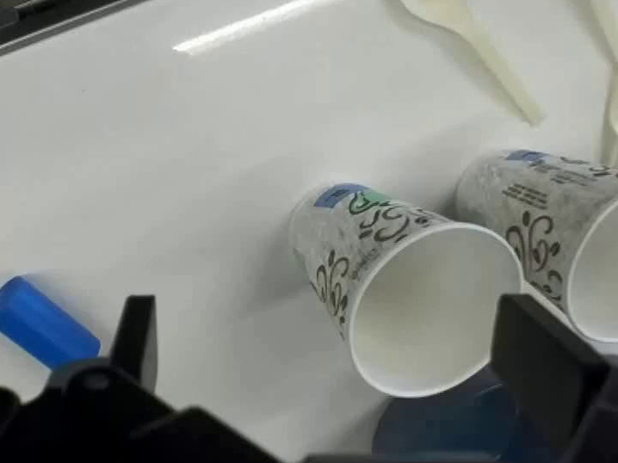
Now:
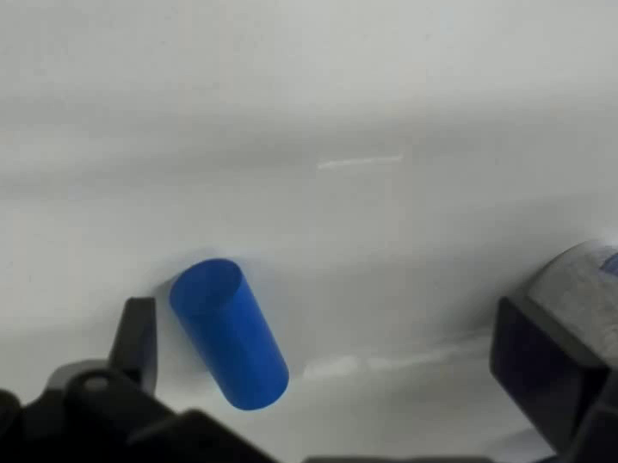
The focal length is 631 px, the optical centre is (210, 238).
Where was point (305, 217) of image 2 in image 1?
[67, 231]
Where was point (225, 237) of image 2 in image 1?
[19, 260]
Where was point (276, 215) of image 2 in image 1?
[45, 235]
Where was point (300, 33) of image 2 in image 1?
out of view
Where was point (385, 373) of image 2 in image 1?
[209, 333]
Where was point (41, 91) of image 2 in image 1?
out of view
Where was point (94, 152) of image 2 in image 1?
out of view
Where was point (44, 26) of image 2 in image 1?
out of view
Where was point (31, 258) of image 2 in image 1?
out of view
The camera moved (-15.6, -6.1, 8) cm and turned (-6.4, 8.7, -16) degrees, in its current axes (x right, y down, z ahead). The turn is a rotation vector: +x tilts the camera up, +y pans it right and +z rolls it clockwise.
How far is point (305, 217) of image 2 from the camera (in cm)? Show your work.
In image 1: (67, 231)
Lens distortion: small
Corrected for the turn = (67, 231) rotated by (6.4, -8.7, 16) degrees = (-21, 103)
Parallax in x = -21 - 305 = -326 px
Pixels from centre = -21 - 210 = -231 px
Depth = (focal length * move right - pixels from centre * move ahead) / parallax = (631 * (-15.6) - (-231) * 8) / (-326) = (-9843.6 - (-1848)) / (-326) = -7995.6 / (-326) = 24.5 cm
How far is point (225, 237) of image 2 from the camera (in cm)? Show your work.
In image 1: (19, 260)
Lens distortion: small
Corrected for the turn = (19, 260) rotated by (6.4, -8.7, 16) degrees = (-81, 118)
Parallax in x = -81 - 225 = -306 px
Pixels from centre = -81 - 210 = -291 px
Depth = (focal length * move right - pixels from centre * move ahead) / parallax = (631 * (-15.6) - (-291) * 8) / (-306) = (-9843.6 - (-2328)) / (-306) = -7515.6 / (-306) = 24.6 cm
